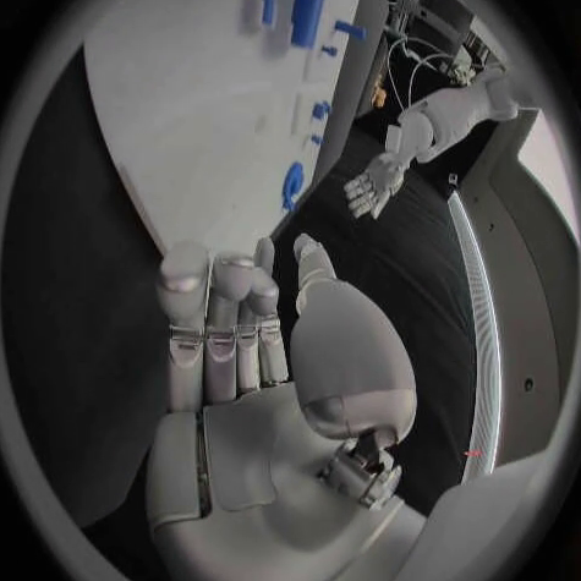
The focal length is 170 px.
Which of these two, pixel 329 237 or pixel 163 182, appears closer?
pixel 163 182

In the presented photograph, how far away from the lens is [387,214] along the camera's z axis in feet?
3.93

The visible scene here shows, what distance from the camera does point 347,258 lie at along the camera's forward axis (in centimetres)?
93.9

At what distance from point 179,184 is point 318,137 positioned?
0.26 meters

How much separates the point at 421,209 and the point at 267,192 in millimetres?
2013

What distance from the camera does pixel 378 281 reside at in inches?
36.19

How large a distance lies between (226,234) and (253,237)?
83mm

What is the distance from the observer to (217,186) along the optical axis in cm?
12.0

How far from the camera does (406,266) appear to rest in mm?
1022

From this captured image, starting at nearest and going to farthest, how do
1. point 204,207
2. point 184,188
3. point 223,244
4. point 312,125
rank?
point 184,188 → point 204,207 → point 223,244 → point 312,125

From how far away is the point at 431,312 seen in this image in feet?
3.00

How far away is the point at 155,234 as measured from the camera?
3.37 inches

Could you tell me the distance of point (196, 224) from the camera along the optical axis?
120mm

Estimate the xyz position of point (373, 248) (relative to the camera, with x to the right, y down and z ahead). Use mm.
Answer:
(558, -222, 1011)

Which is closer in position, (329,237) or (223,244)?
(223,244)

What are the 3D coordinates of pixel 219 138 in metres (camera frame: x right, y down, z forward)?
(-0.052, -0.091, 0.096)

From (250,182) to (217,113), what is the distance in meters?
0.08

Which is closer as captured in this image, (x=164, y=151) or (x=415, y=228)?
(x=164, y=151)

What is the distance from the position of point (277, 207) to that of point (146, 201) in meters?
0.24

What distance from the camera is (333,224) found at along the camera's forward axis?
1.02m

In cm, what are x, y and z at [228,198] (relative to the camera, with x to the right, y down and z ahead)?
(-6.0, -7.1, 14.3)

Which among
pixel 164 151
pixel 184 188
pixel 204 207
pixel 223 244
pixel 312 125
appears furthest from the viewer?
pixel 312 125

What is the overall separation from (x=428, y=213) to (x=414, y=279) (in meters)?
1.08
